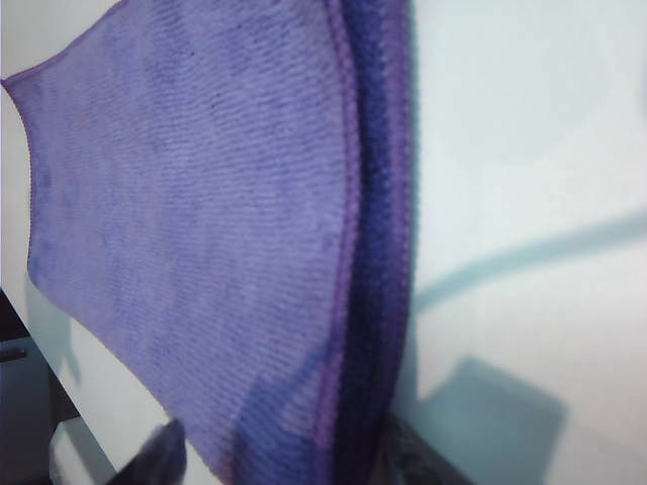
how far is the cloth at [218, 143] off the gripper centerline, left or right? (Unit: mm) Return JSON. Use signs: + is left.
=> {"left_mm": 25}
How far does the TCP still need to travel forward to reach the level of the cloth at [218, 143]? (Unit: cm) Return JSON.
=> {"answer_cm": 6.7}
